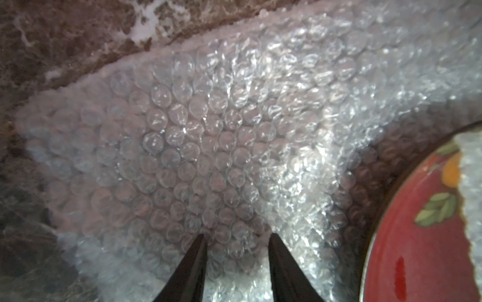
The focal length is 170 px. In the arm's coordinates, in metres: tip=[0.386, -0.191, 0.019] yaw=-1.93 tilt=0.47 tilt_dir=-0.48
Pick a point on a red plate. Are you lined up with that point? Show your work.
Red plate: at (419, 267)
Where the gripper would land: (237, 239)
Gap right in the image: about 0.102 m
Gap up in the image: about -0.014 m
Image right, in the arm's axes = (cos(yaw), sin(yaw)) = (cos(-1.93), sin(-1.93)) = (-0.352, -0.936)
Image up, in the arm's axes = (-sin(yaw), cos(yaw)) = (0.936, -0.352)
Move = gap right * image right + gap up * image up = 0.102 * (-0.352, -0.936) + (-0.014) * (0.936, -0.352) = (-0.049, -0.091) m
Goal = tip + move = (0.386, -0.191) + (-0.049, -0.091) = (0.337, -0.282) m
Length of the move = sqrt((-0.049)^2 + (-0.091)^2) = 0.103 m
Lined up (within 0.02 m)? 0.103 >= 0.02, so no
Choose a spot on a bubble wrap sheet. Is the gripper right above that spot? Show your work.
Bubble wrap sheet: at (238, 134)
Where the gripper would land: (237, 239)
Gap right in the image: about 0.001 m
Gap up in the image: about 0.057 m
Image right, in the arm's axes = (cos(yaw), sin(yaw)) = (cos(-1.93), sin(-1.93)) = (-0.352, -0.936)
Image up, in the arm's axes = (-sin(yaw), cos(yaw)) = (0.936, -0.352)
Move = gap right * image right + gap up * image up = 0.001 * (-0.352, -0.936) + 0.057 * (0.936, -0.352) = (0.053, -0.021) m
Goal = tip + move = (0.386, -0.191) + (0.053, -0.021) = (0.439, -0.212) m
Length of the move = sqrt(0.053^2 + (-0.021)^2) = 0.057 m
Lined up (within 0.02 m)? 0.057 >= 0.02, so no
